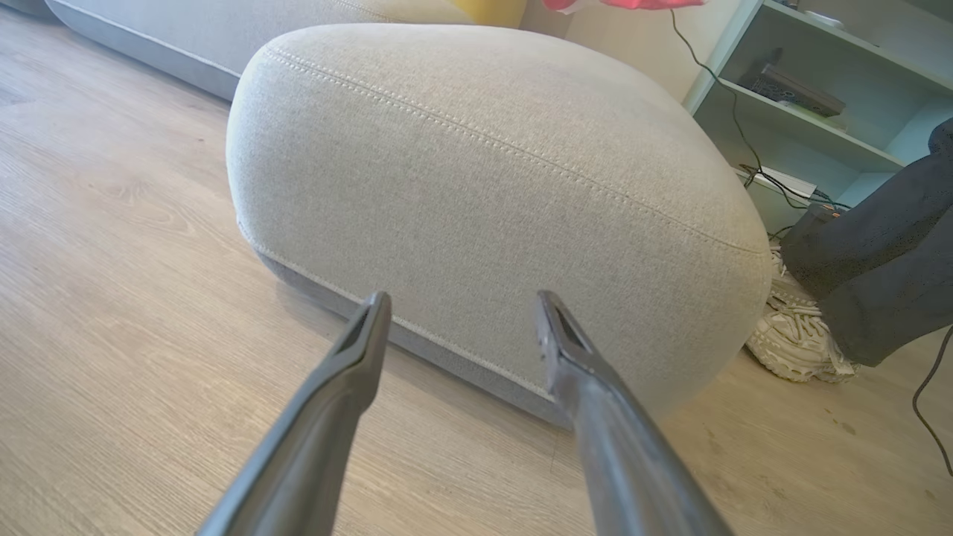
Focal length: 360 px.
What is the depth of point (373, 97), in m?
0.325
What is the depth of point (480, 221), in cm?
32.4
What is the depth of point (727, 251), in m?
0.287
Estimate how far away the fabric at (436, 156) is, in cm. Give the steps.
True span ≈ 51.8 cm
Endpoints: (252, 61), (755, 321)
Span in pixels = √((755 - 252)² + (321 - 61)²) = 566 px
Depth = focal length × true span / span in pixels = 360 × 51.8 / 566 = 32.9 cm
